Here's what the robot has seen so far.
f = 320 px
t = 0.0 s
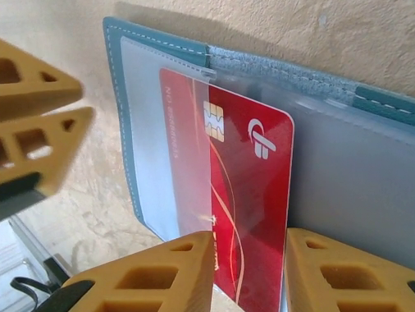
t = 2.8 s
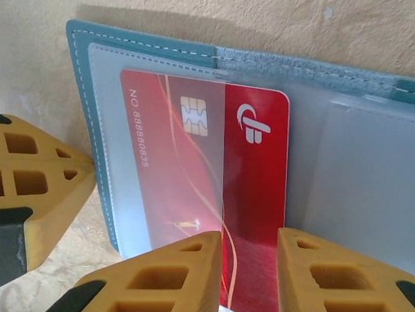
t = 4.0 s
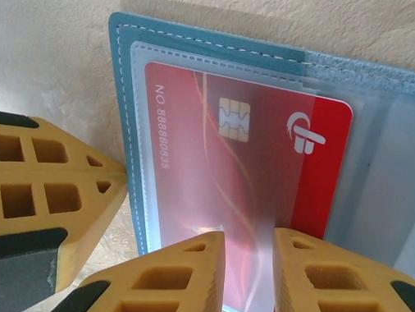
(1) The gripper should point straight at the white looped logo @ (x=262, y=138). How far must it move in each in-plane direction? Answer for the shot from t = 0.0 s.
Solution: right: 0.3 cm and up: 3.2 cm
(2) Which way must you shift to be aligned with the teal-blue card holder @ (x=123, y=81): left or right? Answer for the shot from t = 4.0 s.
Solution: left
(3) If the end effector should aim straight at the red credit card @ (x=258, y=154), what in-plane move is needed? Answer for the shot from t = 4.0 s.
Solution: right: 0.2 cm and up: 2.7 cm
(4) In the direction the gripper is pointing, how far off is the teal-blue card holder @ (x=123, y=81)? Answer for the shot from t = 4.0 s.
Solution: 2.4 cm
